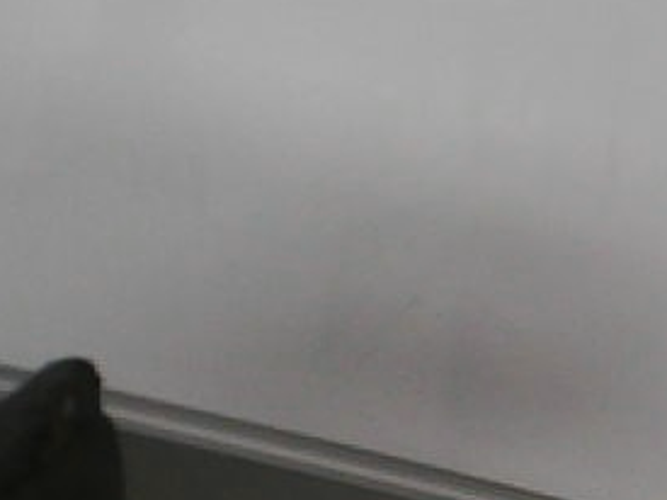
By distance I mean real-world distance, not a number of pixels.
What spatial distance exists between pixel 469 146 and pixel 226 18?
0.076m

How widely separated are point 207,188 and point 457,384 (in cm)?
10.5

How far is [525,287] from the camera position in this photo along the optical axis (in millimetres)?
361

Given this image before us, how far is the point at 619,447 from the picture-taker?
0.399 meters

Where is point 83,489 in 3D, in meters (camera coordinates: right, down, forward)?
(-0.021, 0.020, 0.109)

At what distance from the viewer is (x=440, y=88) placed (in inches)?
12.62

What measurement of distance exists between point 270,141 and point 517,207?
7.4 centimetres

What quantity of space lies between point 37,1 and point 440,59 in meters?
0.114

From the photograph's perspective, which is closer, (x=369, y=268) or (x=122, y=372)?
(x=369, y=268)

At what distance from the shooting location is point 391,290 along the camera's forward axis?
376mm

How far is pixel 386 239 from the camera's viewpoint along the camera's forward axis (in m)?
0.363

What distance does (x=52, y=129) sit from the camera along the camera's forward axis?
14.44 inches

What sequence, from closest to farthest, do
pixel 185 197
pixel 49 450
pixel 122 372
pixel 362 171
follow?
pixel 49 450 < pixel 362 171 < pixel 185 197 < pixel 122 372

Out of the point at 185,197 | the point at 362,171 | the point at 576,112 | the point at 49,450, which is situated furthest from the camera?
the point at 185,197

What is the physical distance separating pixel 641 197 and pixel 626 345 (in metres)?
0.059

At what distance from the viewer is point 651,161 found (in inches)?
12.54

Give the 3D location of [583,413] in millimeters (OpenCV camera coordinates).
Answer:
(81, 53, 393)

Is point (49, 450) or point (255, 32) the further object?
point (255, 32)

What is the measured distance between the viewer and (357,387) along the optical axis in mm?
411

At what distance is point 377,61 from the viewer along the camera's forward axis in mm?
320

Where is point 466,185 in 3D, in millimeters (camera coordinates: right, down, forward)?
(38, -18, 341)

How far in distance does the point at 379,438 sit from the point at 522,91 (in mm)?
159

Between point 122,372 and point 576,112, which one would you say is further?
point 122,372
